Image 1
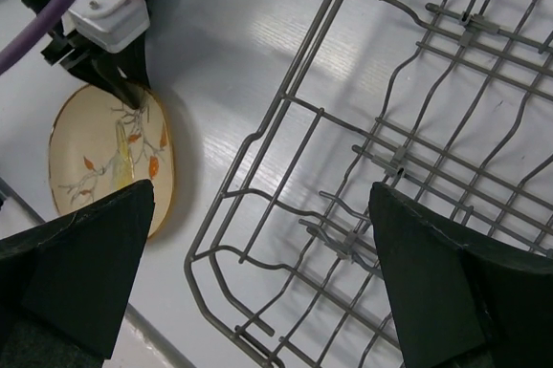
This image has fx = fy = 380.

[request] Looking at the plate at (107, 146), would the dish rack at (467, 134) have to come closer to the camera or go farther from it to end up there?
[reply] farther
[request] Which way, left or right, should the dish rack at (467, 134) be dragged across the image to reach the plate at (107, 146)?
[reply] left
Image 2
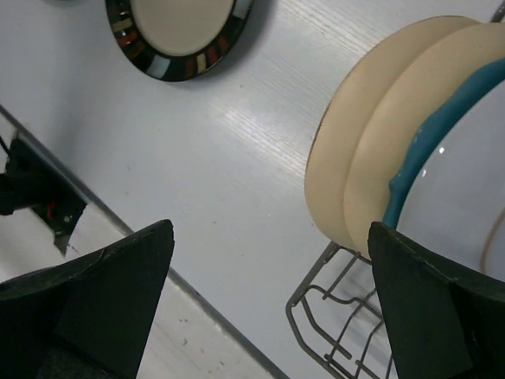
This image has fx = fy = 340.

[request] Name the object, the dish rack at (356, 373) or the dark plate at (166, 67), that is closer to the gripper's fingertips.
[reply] the dish rack
